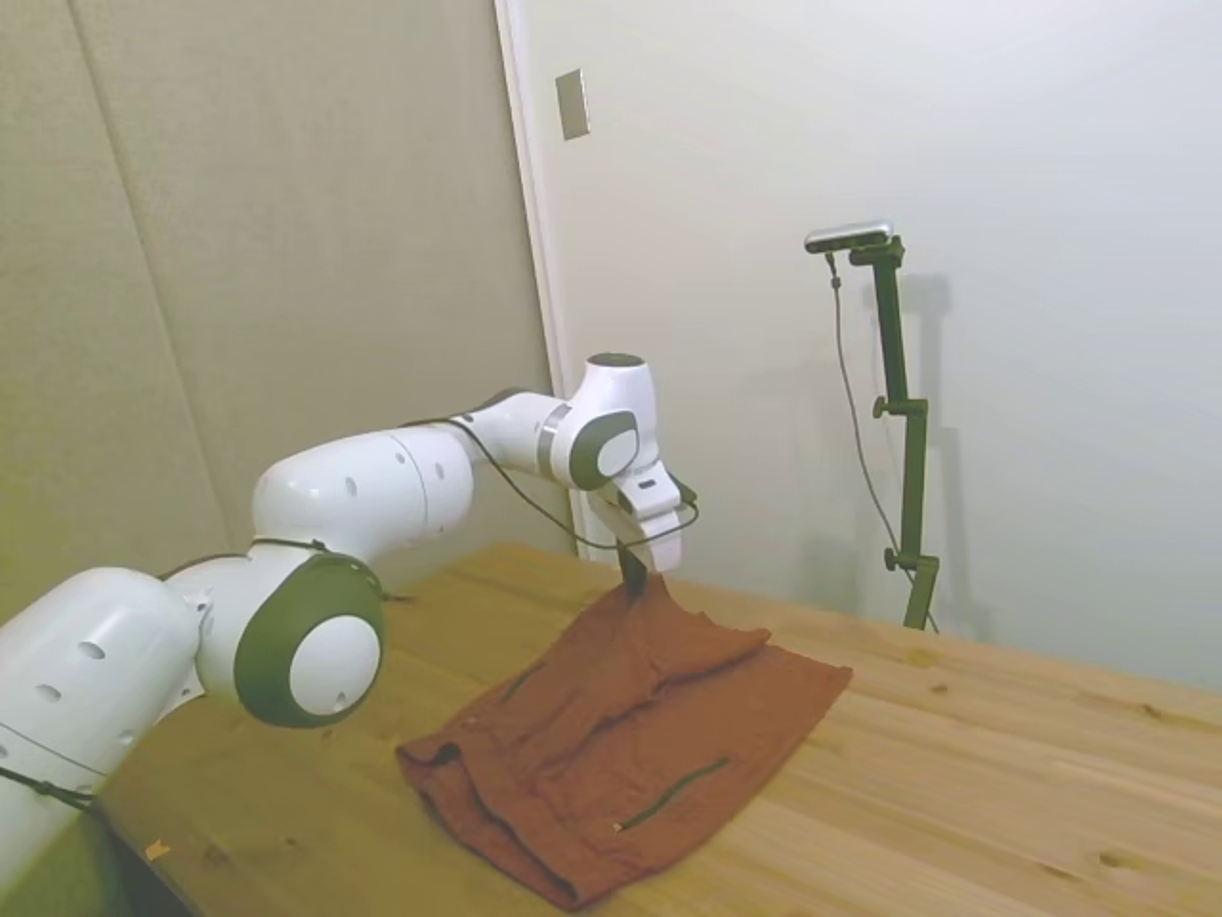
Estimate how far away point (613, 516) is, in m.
0.99
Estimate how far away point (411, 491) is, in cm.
60.9
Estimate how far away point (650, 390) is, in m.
0.89
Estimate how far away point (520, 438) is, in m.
0.84
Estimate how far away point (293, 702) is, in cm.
49.0
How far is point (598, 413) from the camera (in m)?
0.83
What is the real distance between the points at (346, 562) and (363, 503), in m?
0.05
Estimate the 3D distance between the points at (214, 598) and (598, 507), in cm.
56.7
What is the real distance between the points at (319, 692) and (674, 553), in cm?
49.6
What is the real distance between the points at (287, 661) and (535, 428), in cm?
40.6
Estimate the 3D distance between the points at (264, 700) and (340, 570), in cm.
9.9
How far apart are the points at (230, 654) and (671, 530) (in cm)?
51.8
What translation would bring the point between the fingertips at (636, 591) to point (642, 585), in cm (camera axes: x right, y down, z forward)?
0.7, -1.0, -1.3
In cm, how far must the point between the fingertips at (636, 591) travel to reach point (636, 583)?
2.5
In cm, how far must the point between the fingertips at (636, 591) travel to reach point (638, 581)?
2.7
